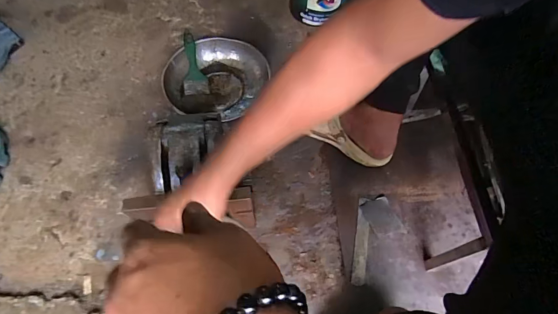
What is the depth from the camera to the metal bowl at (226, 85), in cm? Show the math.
Edges: (161, 77), (270, 77)
Physical size across the view ≈ 26.6 cm
Size in pixels = 270 - 161 = 109 px
Focal length ≈ 350 px
Distance from the camera = focal length · physical size / size in pixels = 350 · 26.6 / 109 = 85.4 cm
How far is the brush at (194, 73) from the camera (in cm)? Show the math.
Edges: (189, 30), (189, 96)
Physical size across the view ≈ 15.8 cm
Size in pixels = 96 - 30 = 66 px
Distance from the camera = focal length · physical size / size in pixels = 350 · 15.8 / 66 = 83.8 cm
